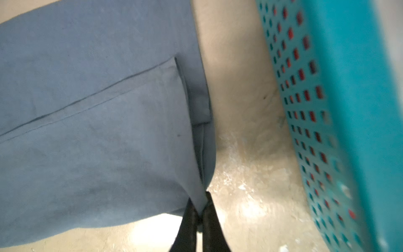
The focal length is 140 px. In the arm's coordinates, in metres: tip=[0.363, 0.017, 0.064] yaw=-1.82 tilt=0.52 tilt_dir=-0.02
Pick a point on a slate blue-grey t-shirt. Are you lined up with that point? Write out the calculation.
Slate blue-grey t-shirt: at (98, 130)
Spot straight below the gripper: (202, 183)
Gap right in the image ~ -0.099 m
Gap up in the image ~ 0.046 m
Image right, in the arm's axes = (cos(yaw), sin(yaw)) = (cos(-1.82), sin(-1.82)) = (-0.247, -0.969)
Image up, in the arm's axes = (-sin(yaw), cos(yaw)) = (0.969, -0.247)
Move = gap right * image right + gap up * image up = -0.099 * (-0.247, -0.969) + 0.046 * (0.969, -0.247) = (0.069, 0.085) m
Target = tip + move = (0.363, 0.017) + (0.069, 0.085) = (0.432, 0.102) m
Distance to move = sqrt(0.069**2 + 0.085**2) = 0.109 m
Lined up (within 0.02 m)? 0.109 >= 0.02, so no
